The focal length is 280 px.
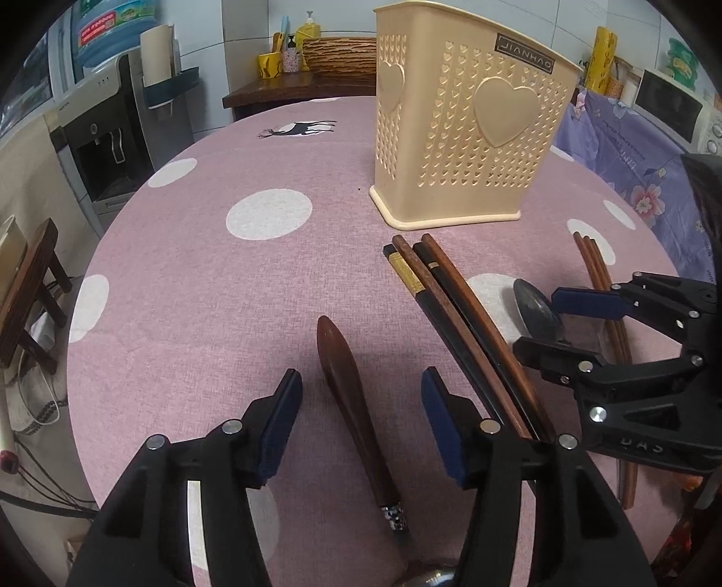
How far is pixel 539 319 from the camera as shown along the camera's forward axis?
5.42 inches

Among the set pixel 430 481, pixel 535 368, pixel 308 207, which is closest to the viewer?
pixel 430 481

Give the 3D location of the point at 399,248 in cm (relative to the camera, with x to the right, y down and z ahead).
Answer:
(2.4, -3.5, 17.7)

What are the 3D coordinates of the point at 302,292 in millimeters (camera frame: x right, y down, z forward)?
(-35, -6, 158)

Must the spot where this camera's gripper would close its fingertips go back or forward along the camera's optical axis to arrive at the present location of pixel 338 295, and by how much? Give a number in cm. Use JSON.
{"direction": "forward", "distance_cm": 2.7}

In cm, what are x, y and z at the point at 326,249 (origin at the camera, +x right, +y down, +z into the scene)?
(-2.3, -3.5, 18.0)

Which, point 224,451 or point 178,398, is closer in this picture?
point 224,451

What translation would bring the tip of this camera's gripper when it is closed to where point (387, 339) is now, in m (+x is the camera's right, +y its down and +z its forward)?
(0.014, -0.016, 0.012)

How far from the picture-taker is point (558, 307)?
0.16m

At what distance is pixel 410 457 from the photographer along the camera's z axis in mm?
108

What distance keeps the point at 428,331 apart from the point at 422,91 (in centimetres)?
13.1

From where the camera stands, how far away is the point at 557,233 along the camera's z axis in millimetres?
213

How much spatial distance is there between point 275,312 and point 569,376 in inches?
6.06

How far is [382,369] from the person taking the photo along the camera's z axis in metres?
0.13

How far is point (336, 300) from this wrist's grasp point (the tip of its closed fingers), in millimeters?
46

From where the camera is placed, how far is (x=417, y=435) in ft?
0.38

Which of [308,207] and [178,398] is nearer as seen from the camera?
[178,398]

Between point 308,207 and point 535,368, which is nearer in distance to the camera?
point 535,368

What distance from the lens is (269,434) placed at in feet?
0.25

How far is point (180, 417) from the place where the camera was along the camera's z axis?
0.359 ft

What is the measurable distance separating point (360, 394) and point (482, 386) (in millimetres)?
61

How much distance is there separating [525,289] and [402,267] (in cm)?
7.7

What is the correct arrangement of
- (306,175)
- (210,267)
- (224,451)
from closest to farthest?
(224,451), (210,267), (306,175)

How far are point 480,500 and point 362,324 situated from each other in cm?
10.8

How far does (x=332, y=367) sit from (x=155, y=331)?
0.382 ft

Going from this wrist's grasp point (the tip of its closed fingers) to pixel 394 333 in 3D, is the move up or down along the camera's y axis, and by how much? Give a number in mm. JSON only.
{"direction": "up", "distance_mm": 19}

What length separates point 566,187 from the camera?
0.28 m
